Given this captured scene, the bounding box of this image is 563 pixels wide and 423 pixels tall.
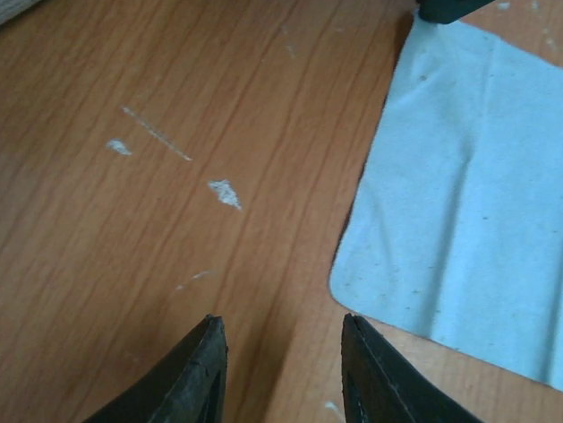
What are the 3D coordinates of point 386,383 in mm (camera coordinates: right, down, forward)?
(19, 30, 62)

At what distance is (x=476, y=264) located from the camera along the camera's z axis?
0.132 metres

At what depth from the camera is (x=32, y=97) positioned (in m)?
0.114

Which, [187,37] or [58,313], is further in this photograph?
[187,37]

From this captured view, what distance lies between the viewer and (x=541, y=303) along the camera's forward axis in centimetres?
13.4

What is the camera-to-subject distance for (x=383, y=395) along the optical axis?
0.206 feet

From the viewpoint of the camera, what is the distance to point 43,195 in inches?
4.28

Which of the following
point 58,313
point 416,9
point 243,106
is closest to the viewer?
point 58,313

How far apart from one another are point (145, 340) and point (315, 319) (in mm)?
54

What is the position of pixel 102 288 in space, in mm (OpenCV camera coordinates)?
(-55, 24, 107)

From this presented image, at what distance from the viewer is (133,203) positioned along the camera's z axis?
0.372 ft

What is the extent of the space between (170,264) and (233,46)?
83mm

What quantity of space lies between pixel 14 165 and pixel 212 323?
8.2 centimetres

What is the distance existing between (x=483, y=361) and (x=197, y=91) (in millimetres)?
141

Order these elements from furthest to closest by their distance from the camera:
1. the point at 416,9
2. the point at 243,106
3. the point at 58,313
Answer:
the point at 416,9
the point at 243,106
the point at 58,313

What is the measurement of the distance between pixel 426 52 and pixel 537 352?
0.125 m

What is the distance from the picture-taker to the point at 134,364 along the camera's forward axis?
4.12 inches

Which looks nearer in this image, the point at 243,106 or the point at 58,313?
the point at 58,313

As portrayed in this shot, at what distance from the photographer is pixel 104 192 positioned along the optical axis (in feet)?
0.368

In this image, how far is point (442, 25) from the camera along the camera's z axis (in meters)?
0.151

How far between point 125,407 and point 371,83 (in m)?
0.132

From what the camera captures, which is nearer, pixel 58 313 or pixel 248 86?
pixel 58 313

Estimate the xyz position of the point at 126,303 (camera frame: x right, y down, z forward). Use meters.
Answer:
(-0.048, 0.028, 0.107)
